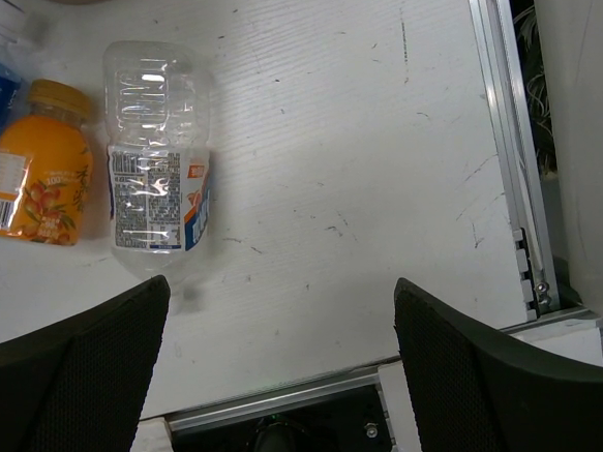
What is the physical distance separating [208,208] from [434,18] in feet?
0.76

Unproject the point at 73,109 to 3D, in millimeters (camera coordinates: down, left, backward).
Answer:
(-87, 170, -301)

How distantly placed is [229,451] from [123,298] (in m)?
0.32

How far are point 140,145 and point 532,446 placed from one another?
0.27 meters

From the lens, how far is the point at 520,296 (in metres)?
0.35

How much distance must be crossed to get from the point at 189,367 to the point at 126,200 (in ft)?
0.57

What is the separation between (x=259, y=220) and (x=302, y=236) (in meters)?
0.04

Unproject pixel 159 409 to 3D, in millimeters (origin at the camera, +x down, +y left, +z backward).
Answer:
(173, 134, -374)

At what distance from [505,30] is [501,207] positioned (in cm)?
14.2

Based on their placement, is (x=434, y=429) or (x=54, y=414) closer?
(x=54, y=414)

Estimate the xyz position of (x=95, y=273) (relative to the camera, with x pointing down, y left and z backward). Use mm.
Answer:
(42, 182, -352)

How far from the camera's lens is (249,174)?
33.8cm

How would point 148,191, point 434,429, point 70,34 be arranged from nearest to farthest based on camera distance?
point 434,429 < point 148,191 < point 70,34

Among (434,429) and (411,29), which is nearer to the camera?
(434,429)

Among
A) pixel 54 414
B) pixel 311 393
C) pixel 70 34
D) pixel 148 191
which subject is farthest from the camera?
pixel 311 393

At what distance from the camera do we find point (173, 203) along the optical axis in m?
0.28

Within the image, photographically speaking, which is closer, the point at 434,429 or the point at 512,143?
the point at 434,429

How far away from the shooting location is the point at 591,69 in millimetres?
318

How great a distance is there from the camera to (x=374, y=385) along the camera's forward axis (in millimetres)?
365

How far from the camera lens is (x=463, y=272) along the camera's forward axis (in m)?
0.35

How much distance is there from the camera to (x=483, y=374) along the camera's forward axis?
7.5 cm

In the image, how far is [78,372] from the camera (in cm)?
8.7

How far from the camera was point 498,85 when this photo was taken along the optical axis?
330 millimetres
